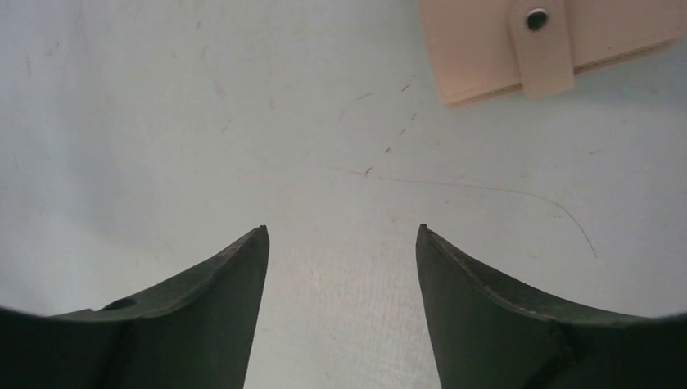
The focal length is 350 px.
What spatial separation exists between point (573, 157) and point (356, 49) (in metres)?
0.139

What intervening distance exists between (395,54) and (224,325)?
0.178 m

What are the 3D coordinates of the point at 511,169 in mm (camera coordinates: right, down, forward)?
(95, -14, 198)

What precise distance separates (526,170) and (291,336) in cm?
23.1

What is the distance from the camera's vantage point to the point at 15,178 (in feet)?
1.528

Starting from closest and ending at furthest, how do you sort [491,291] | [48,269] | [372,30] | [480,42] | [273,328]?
1. [491,291]
2. [480,42]
3. [372,30]
4. [273,328]
5. [48,269]

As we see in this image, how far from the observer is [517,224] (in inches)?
8.01

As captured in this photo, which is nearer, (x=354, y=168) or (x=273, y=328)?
(x=354, y=168)

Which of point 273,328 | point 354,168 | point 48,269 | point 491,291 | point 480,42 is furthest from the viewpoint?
point 48,269

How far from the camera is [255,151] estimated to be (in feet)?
0.903

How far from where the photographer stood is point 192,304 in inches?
2.94

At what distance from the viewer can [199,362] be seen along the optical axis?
3.08 inches

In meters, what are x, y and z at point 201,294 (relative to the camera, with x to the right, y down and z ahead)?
(-0.033, 0.023, 0.081)

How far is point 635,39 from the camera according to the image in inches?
5.88

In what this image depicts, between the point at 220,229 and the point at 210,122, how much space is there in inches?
3.69

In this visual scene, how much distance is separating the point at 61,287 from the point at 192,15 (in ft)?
1.437

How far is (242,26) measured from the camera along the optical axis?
25.4 cm

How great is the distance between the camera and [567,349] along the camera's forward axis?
0.163ft

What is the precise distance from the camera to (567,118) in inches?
7.11

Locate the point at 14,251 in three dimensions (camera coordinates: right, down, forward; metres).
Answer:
(-0.492, 0.086, 0.524)

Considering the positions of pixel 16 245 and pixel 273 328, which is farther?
pixel 16 245

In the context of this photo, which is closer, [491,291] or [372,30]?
[491,291]

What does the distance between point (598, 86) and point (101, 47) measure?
394 millimetres
